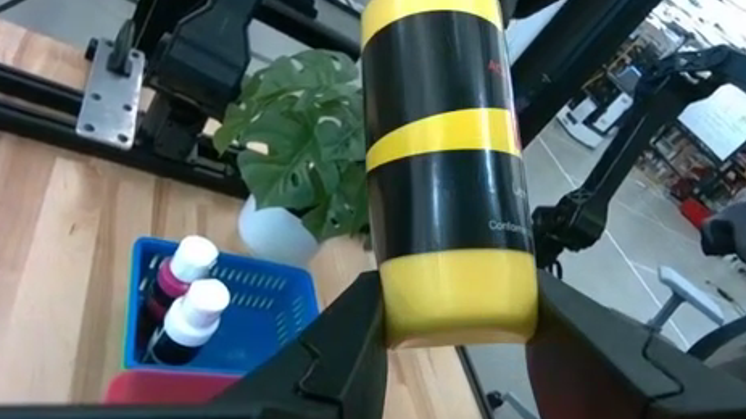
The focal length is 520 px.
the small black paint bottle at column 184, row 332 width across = 3.3 cm
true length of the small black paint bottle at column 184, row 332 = 6.6 cm
